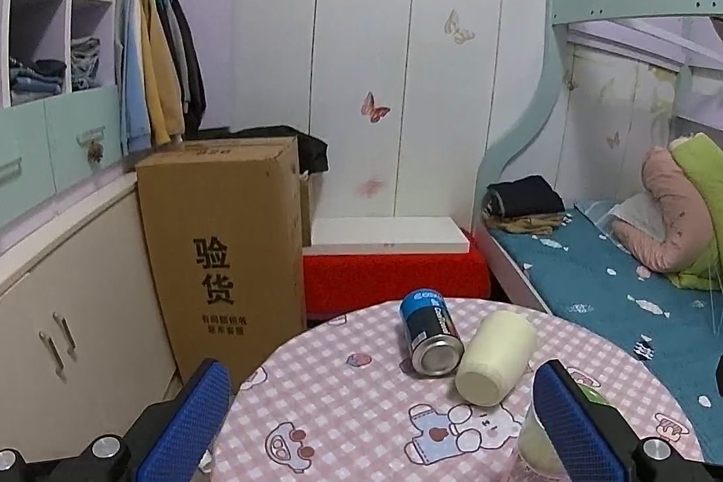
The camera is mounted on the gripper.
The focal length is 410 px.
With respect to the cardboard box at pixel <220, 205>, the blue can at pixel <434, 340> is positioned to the right in the frame.
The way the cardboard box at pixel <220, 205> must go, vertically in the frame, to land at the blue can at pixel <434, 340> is down.
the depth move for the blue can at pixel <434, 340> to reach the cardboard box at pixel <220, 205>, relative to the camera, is farther
